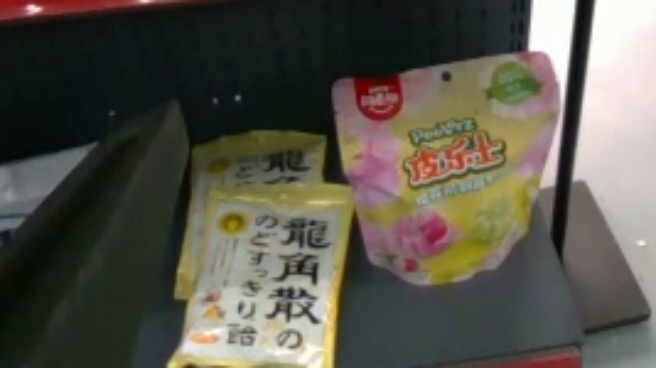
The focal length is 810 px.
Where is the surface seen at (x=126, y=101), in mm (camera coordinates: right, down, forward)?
(-192, -81, 829)

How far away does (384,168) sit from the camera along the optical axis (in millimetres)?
635

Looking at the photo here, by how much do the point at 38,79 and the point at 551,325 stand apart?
0.523 meters

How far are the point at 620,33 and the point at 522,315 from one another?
3.879 feet

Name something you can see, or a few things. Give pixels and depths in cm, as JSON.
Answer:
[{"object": "yellow bag", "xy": [271, 280], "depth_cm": 71.2}, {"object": "pink bag", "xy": [445, 170], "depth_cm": 63.8}]

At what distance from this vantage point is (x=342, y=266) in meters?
0.727

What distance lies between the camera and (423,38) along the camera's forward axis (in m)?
0.794

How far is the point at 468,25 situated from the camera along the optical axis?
78.7cm

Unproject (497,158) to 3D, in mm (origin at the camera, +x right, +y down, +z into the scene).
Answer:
(137, -20, 634)

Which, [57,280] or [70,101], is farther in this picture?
[70,101]

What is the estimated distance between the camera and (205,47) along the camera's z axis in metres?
0.787

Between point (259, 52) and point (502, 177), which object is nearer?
point (502, 177)

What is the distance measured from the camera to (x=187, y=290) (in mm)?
740

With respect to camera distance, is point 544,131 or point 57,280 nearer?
point 57,280

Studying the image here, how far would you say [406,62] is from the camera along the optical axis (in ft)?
2.677

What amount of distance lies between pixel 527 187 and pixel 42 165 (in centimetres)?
43.7

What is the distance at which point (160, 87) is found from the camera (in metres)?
0.815

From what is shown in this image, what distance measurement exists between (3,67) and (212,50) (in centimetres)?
18.8
